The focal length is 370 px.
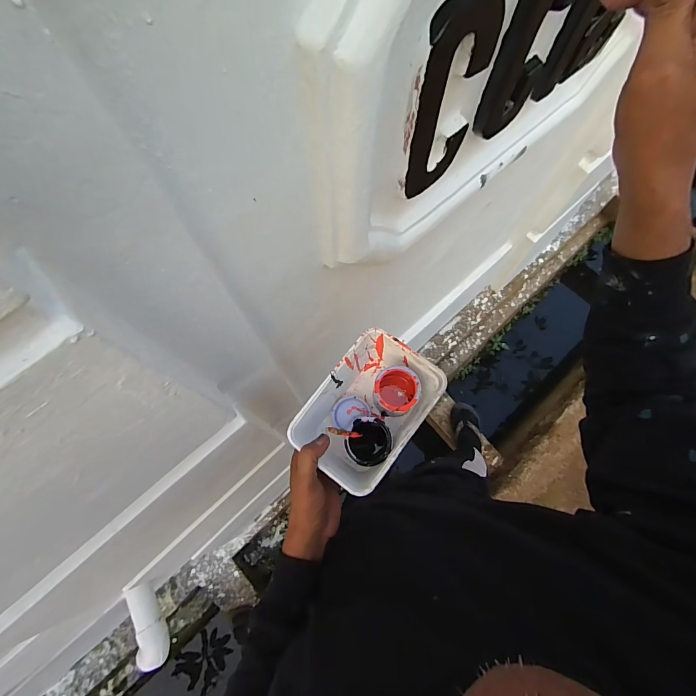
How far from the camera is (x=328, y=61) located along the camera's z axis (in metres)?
0.23

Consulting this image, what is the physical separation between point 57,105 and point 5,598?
437mm

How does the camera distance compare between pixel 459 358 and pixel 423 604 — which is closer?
pixel 423 604

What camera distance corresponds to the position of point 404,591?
0.37 m

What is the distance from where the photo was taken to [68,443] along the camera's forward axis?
0.25 meters

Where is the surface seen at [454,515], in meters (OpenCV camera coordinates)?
(0.114, 0.179, 0.386)

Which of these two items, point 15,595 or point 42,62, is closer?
point 42,62

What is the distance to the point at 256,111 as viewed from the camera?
25.0cm

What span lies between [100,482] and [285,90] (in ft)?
1.10

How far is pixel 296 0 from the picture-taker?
0.21 m

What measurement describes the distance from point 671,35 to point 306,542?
19.53 inches

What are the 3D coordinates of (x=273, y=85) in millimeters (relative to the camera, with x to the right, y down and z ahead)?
(-47, -166, 243)

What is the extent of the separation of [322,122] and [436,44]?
11.7 cm

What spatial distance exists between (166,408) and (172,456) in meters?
0.11

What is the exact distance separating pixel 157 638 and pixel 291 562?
0.80m

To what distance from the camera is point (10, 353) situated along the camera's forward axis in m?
0.18

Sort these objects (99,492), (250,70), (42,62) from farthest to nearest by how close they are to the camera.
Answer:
(99,492) → (250,70) → (42,62)

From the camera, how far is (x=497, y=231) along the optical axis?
1.06 metres

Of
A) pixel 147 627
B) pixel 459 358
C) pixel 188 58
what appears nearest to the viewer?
pixel 188 58

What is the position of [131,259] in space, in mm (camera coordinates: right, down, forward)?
(-134, -54, 237)

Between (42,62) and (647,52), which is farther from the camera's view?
(647,52)

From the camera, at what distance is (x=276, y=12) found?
0.21 metres

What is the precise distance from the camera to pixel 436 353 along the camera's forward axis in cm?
147.7
